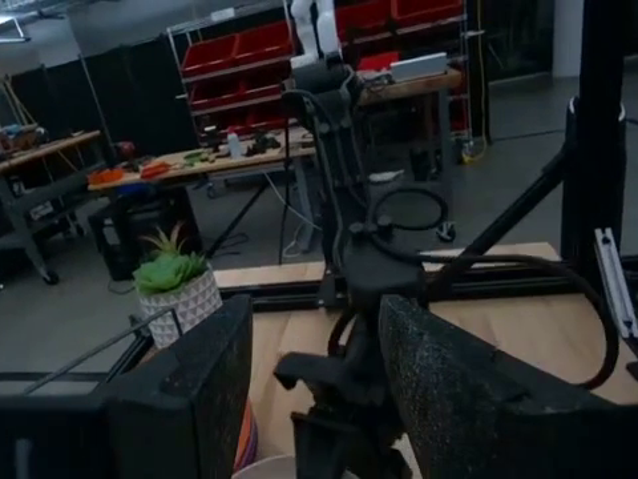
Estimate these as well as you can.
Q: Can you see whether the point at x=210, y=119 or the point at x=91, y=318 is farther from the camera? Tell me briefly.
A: I think the point at x=210, y=119.
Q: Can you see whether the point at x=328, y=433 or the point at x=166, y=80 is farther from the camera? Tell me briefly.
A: I think the point at x=166, y=80.
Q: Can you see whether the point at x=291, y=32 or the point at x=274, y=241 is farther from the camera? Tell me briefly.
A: I think the point at x=291, y=32.
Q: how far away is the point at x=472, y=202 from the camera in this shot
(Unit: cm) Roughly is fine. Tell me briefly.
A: 321 cm, roughly.
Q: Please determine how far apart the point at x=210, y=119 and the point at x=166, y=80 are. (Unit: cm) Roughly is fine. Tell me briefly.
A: I'd say 63 cm.
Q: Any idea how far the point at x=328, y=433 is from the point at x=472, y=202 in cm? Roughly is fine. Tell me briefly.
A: roughly 312 cm
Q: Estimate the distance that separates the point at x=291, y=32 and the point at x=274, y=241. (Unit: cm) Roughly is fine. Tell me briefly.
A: The distance is about 179 cm.
